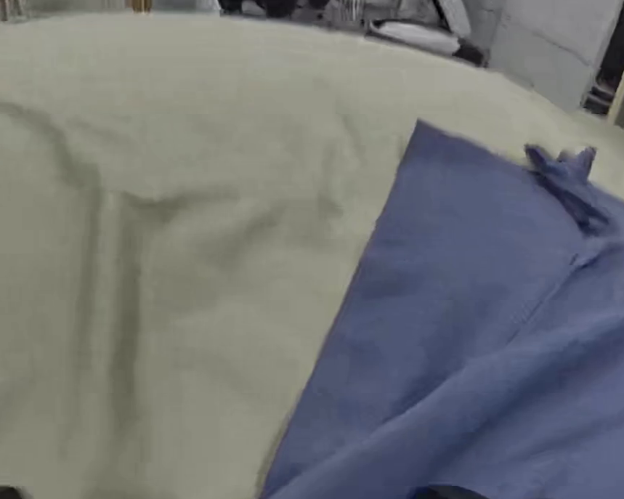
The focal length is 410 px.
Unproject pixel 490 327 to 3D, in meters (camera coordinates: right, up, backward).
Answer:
(0.101, -0.040, -0.219)

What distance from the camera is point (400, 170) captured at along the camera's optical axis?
1.125 feet

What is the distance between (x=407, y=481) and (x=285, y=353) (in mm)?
74

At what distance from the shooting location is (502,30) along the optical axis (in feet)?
9.368

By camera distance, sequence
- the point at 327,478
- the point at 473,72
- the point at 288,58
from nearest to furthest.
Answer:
the point at 327,478, the point at 288,58, the point at 473,72

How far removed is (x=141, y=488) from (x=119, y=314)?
8.1 cm

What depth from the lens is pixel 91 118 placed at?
1.066 ft

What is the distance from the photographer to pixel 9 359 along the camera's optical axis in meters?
0.137

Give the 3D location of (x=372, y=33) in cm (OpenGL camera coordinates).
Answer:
(42.3, 133.4, -238.0)

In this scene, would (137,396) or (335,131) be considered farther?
(335,131)

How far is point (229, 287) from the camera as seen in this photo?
197 millimetres

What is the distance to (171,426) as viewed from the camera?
0.448 feet

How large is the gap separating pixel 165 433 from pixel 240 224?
0.134 meters

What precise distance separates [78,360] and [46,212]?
4.60 inches

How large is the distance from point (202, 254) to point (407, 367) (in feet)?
0.384

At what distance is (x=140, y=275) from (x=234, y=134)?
0.184m

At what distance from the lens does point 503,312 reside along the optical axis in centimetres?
23.0

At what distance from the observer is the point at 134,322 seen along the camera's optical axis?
0.168 m

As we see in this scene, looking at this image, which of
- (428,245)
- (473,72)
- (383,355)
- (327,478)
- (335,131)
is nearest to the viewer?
(327,478)

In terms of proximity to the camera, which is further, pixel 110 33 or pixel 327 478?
pixel 110 33

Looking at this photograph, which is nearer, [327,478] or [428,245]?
[327,478]

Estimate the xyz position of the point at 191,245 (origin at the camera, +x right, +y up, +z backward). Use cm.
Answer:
(-6.4, 0.3, -21.6)

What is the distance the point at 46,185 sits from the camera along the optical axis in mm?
235
